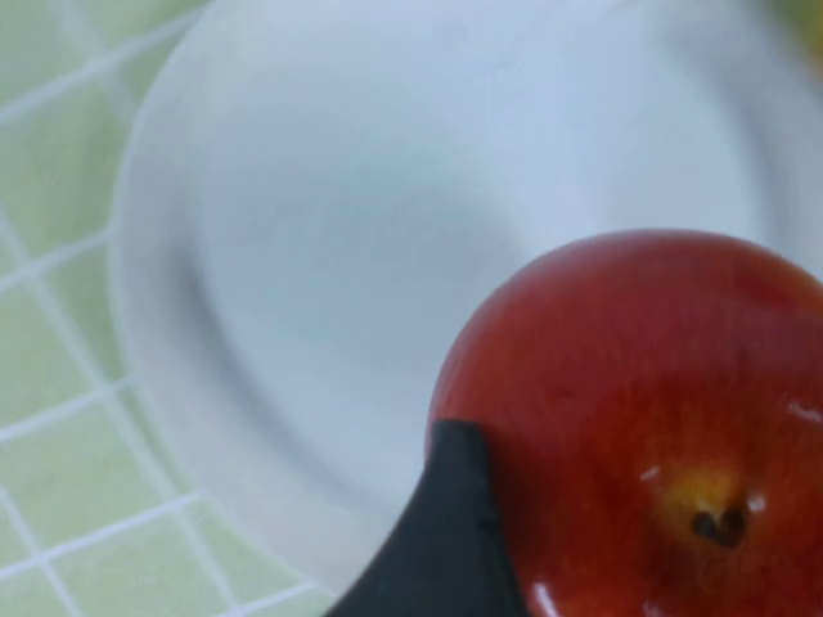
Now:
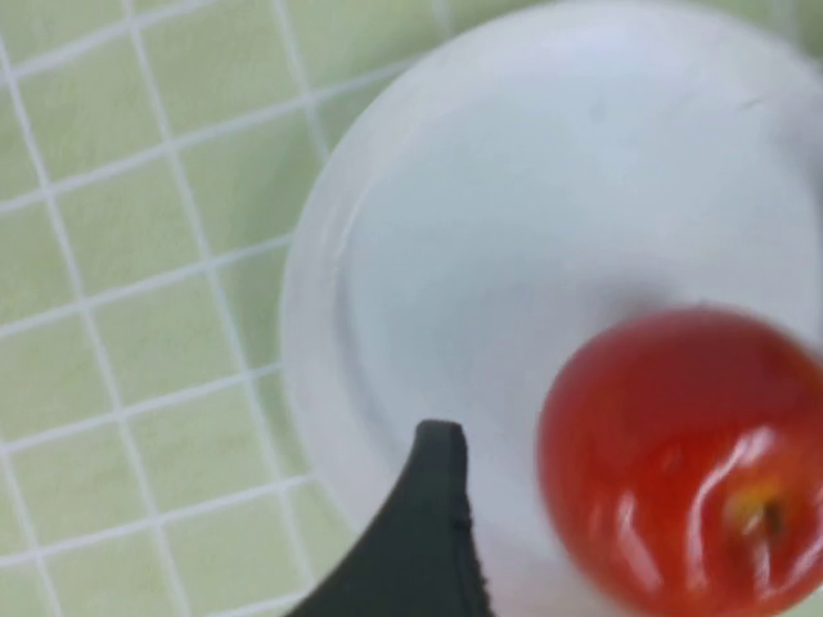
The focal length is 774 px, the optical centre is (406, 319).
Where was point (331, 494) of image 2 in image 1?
[225, 507]
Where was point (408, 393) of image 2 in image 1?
[292, 384]
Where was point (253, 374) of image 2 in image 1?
[113, 389]
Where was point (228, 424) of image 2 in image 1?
[96, 446]
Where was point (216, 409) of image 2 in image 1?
[79, 432]
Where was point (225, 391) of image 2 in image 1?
[84, 411]
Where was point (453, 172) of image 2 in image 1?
[295, 120]
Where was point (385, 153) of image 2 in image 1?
[206, 109]
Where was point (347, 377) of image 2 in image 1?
[218, 377]
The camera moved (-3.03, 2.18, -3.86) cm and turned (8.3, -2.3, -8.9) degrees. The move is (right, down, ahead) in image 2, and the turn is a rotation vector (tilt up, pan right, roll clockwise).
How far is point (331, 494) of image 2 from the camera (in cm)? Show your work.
Match in image 1: (225, 507)
Lens distortion: small
With the camera's turn undone = (225, 507) rotated by (-8.3, 2.3, 8.9) degrees = (214, 598)
Shift in x = 214 - 331 = -117 px
Pixels from centre = 214 - 406 = -192 px
Depth = (focal length * move right - pixels from centre * move ahead) / shift = (774 * (-3.03) - (-192) * (-3.86)) / (-117) = (-2345.22 - 741.12) / (-117) = -3086.34 / (-117) = 26.4 cm
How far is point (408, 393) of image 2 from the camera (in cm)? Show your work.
Match in image 1: (292, 384)
Lens distortion: small
With the camera's turn undone = (292, 384) rotated by (-8.3, 2.3, 8.9) degrees = (304, 481)
Shift in x = 304 - 408 = -104 px
Pixels from centre = 304 - 406 = -102 px
Depth = (focal length * move right - pixels from centre * move ahead) / shift = (774 * (-3.03) - (-102) * (-3.86)) / (-104) = (-2345.22 - 393.72) / (-104) = -2738.94 / (-104) = 26.3 cm
